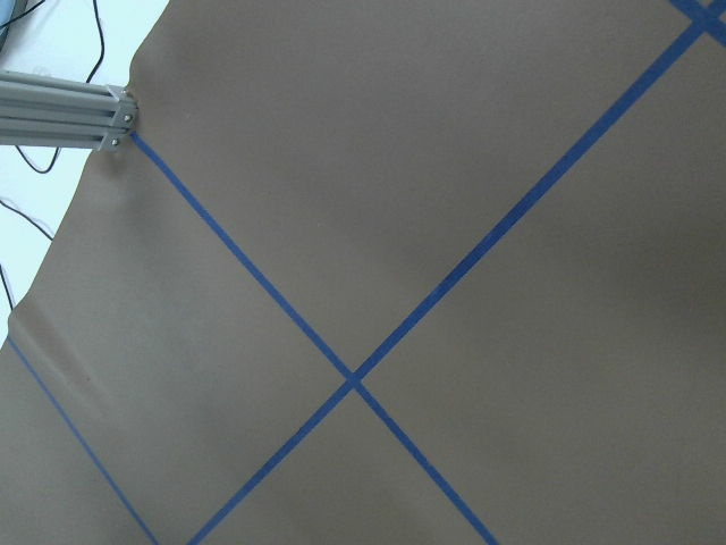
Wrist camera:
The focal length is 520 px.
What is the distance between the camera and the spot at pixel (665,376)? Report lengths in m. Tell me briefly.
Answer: Its depth is about 0.388 m.
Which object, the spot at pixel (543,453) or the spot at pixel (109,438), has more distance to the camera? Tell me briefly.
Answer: It's the spot at pixel (109,438).
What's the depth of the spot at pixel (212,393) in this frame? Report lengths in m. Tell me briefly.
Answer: Approximately 0.596 m.
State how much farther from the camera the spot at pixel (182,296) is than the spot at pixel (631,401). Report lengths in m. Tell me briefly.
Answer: Close to 0.191 m.
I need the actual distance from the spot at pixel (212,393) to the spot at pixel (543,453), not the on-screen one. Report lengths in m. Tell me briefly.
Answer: It comes to 0.359 m.
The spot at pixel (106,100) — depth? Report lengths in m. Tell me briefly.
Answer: Somewhere near 0.534 m.
